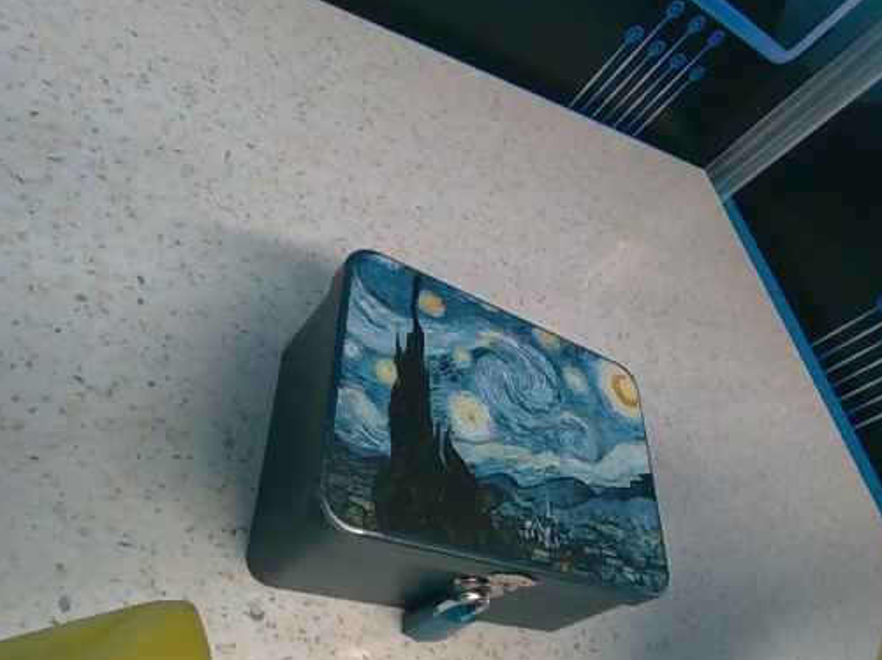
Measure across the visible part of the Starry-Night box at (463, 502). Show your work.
True span ≈ 15.4 cm
Opposite edges: (415, 638), (529, 323)
Span in pixels = √((529 − 415)² + (638 − 323)²) = 335 px
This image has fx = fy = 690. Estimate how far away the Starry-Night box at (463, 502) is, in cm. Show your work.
Distance = focal length × true span ÷ span in pixels = 690 × 15.4 ÷ 335 = 31.7 cm
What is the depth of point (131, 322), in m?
0.29
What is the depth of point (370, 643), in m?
0.29
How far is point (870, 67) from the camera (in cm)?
76.6
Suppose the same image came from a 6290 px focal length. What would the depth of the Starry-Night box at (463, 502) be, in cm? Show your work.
Distance = focal length × true span ÷ span in pixels = 6290 × 15.4 ÷ 335 = 289.2 cm
